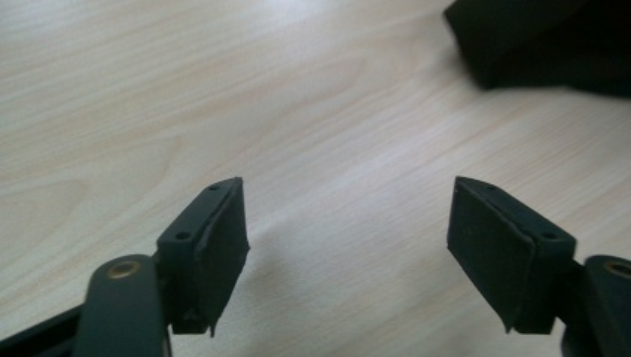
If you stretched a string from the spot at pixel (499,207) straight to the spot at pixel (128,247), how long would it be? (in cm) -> About 13.1 centimetres
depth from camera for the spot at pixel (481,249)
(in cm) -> About 8.4 centimetres
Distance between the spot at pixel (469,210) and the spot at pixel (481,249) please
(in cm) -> About 1.1 centimetres
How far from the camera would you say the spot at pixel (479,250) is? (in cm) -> About 8.5 centimetres
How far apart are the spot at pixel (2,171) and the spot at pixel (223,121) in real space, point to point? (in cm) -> About 10.0 centimetres
